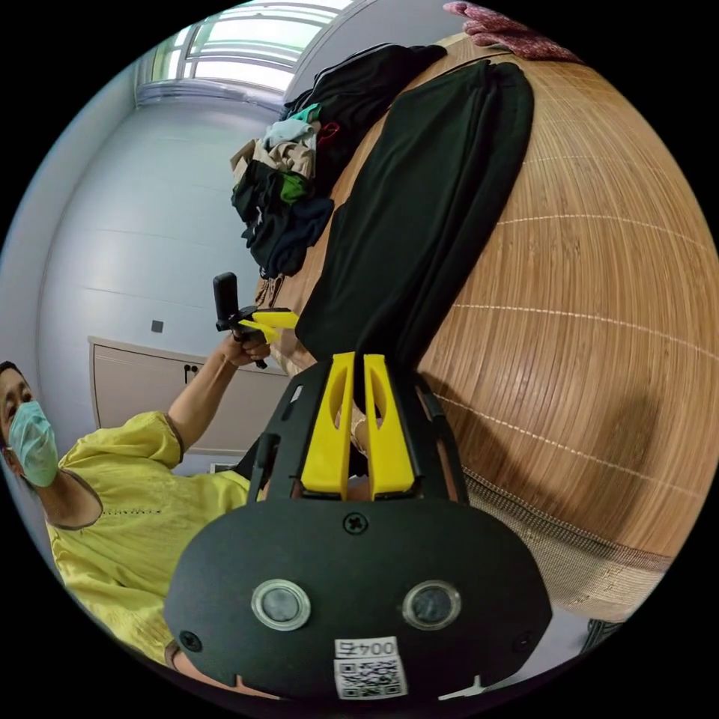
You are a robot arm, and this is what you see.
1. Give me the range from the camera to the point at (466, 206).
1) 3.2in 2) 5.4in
2)
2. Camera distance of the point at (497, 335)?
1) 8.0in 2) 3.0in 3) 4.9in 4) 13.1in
3)
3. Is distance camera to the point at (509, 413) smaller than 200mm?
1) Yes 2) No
1)
